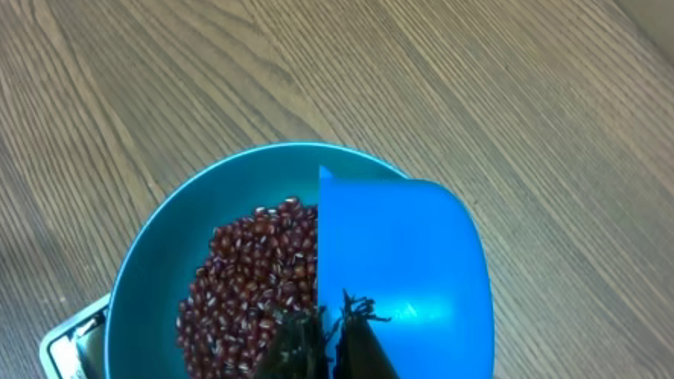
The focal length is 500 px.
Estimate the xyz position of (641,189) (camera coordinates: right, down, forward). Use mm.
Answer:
(216, 0, 349)

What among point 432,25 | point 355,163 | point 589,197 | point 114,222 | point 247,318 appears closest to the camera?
point 355,163

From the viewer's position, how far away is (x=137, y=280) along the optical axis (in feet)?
0.757

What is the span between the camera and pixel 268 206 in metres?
0.280

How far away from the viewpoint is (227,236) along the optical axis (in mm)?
273

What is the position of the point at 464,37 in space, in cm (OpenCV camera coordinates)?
(9.8, -11.6, 37.0)

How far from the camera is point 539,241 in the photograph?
0.337m

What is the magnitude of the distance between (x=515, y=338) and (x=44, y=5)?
0.406 meters

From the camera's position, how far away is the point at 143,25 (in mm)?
358

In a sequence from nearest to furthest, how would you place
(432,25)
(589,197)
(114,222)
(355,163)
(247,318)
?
(355,163) < (247,318) < (114,222) < (589,197) < (432,25)

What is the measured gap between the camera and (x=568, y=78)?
0.367 m

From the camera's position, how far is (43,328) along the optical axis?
1.013 feet

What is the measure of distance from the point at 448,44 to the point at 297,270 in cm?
21.0

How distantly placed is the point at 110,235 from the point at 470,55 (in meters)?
0.284

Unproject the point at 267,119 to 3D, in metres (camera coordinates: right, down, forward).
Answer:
(-0.049, -0.050, 0.346)

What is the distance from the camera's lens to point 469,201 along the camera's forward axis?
341 mm

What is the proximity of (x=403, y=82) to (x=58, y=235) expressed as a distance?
0.256m

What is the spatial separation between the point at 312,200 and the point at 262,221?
1.19 inches

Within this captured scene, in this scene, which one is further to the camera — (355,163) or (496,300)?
(496,300)

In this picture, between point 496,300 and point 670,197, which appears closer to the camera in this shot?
point 496,300

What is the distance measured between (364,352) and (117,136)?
0.311 meters

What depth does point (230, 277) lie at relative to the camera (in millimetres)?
268

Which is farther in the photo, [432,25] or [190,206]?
[432,25]
